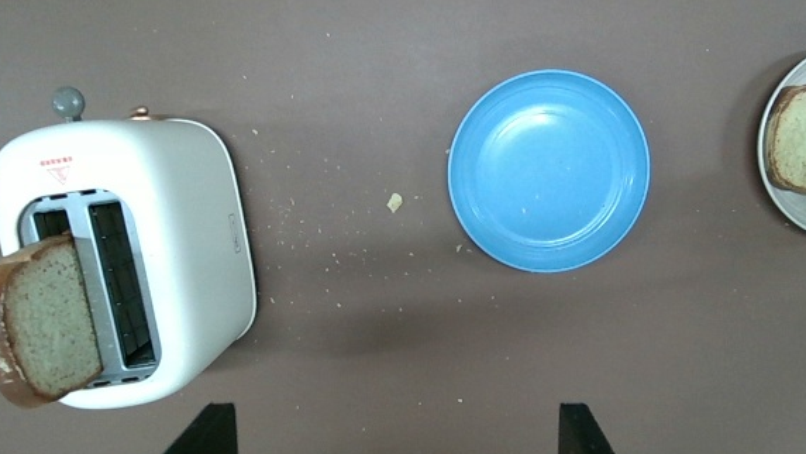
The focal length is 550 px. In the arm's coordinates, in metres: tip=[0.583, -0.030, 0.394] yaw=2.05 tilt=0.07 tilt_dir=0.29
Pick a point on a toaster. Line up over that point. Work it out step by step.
Toaster: at (189, 230)
Where the gripper would land: (429, 208)
Error right in the image ~ -0.186 m
Error up in the image ~ 0.006 m (measured in the arm's xy plane; from this camera angle, the point appears below the landing spot)
Image right, in the arm's axes = (cos(yaw), sin(yaw)) = (cos(2.05), sin(2.05)) = (-0.461, 0.887)
Image up, in the arm's axes = (-sin(yaw), cos(yaw)) = (-0.887, -0.461)
Move = error right * image right + error up * image up = -0.186 * (-0.461, 0.887) + 0.006 * (-0.887, -0.461) = (0.080, -0.168) m
Goal = tip + move = (0.583, -0.030) + (0.080, -0.168) = (0.663, -0.198) m
Distance to move = sqrt(0.080**2 + (-0.168)**2) = 0.186 m
Already lined up (within 0.02 m)? 0.186 >= 0.02, so no
